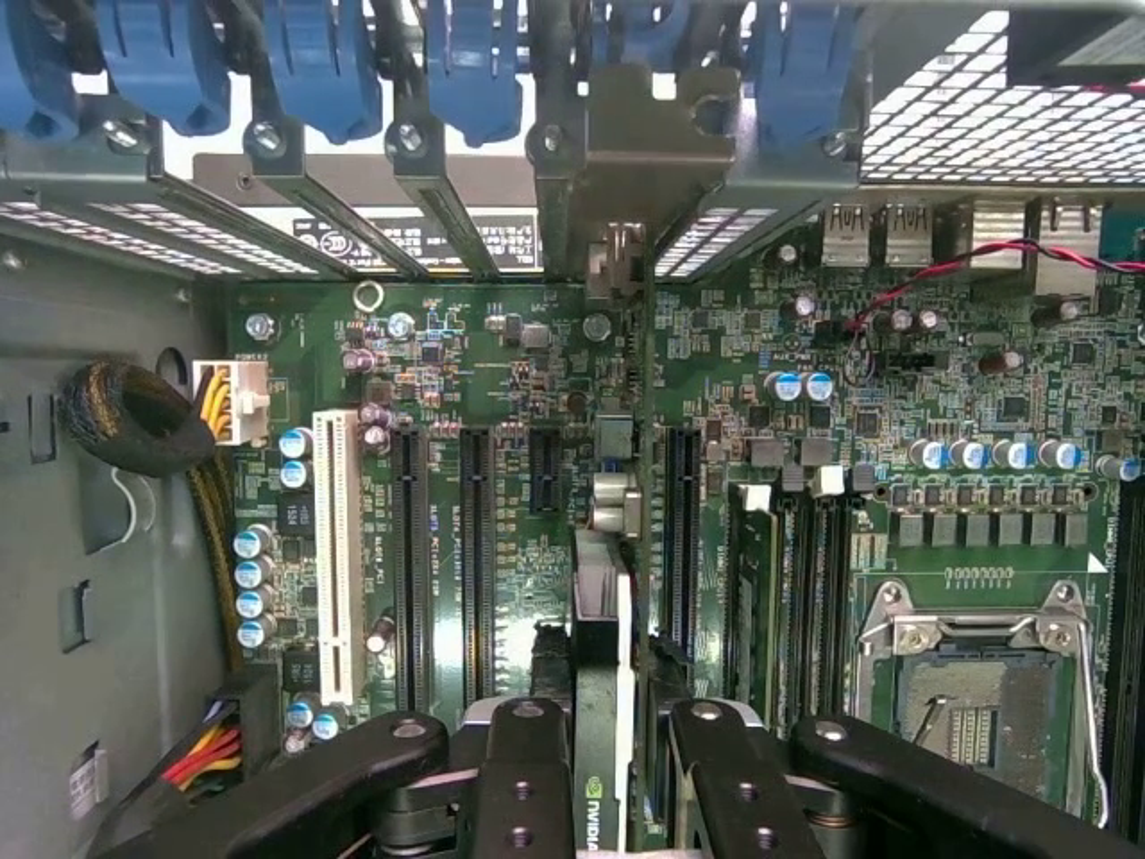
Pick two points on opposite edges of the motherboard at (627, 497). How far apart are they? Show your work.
Actual size ~ 27.4 cm
Edge pixels: (236, 465), (1116, 537)
Size in pixels = sqrt((1116 - 236)**2 + (537 - 465)**2) = 883 px
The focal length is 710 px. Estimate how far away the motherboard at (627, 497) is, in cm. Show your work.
Depth = focal length * actual size / size in pixels = 710 * 27.4 / 883 = 22.0 cm
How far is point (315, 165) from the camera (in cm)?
10.3
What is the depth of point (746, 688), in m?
0.22
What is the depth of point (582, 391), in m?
0.21
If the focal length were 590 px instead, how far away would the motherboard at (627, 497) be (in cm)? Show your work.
Depth = focal length * actual size / size in pixels = 590 * 27.4 / 883 = 18.3 cm
